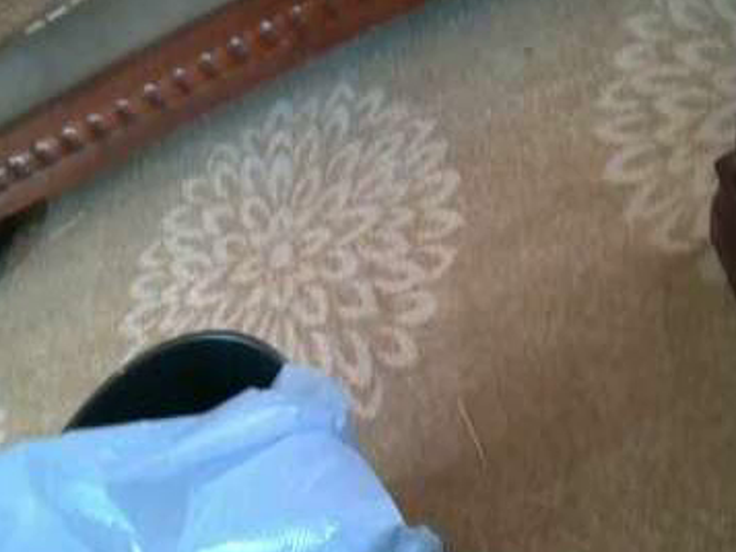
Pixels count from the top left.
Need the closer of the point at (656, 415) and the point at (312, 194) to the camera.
The point at (656, 415).
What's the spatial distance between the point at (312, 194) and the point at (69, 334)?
0.356 meters.
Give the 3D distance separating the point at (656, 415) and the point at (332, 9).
0.508 meters.
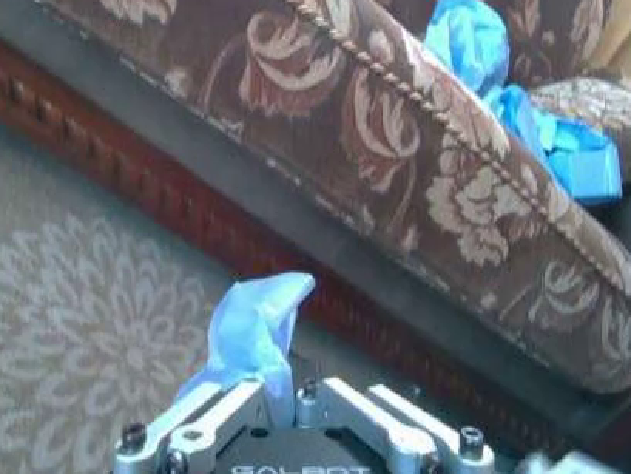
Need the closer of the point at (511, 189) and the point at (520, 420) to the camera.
The point at (511, 189).
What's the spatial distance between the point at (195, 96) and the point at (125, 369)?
0.303 meters.
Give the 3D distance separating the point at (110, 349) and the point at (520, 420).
0.915 meters.
